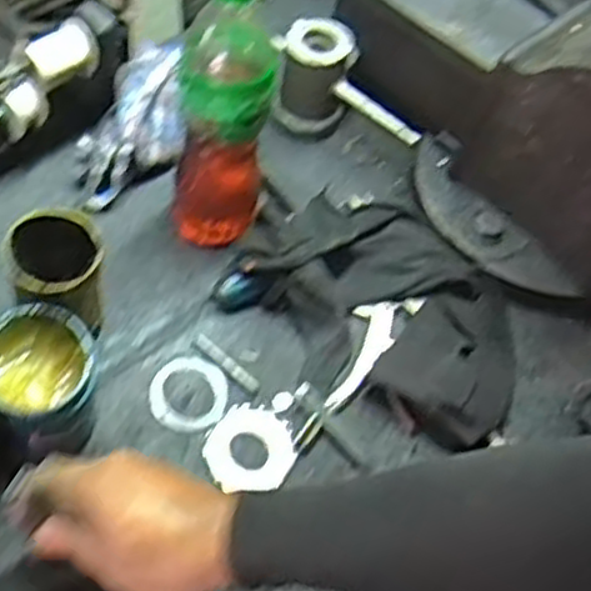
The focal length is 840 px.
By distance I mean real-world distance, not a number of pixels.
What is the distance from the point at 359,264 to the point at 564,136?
0.643ft

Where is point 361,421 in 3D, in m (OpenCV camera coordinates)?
(0.052, 0.103, 0.727)

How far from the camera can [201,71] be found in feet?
2.09

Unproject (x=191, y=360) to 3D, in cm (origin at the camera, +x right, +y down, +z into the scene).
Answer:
(-9.0, 5.5, 72.4)

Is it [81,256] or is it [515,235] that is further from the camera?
[515,235]

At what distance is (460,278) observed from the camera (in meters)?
0.79

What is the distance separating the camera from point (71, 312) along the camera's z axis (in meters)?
0.62

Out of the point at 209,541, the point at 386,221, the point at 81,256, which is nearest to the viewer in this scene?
the point at 209,541

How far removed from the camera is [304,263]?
2.419ft

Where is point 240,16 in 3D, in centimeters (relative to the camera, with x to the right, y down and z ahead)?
(-4.3, -21.8, 64.7)

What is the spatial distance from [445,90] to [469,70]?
0.04 meters

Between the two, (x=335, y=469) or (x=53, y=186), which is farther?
(x=53, y=186)

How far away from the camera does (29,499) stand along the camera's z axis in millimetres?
521

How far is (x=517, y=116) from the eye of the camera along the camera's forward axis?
74.5cm

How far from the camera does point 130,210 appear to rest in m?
0.79

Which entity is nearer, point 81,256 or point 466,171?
point 81,256

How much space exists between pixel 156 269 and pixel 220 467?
0.19 meters

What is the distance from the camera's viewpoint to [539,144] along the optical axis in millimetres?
745

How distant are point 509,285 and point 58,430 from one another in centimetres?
42.2

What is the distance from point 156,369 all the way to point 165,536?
9.15 inches

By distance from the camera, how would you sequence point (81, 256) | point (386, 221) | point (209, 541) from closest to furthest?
point (209, 541)
point (81, 256)
point (386, 221)

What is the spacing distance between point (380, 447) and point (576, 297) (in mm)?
231

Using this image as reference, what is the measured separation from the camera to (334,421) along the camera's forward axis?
711 mm
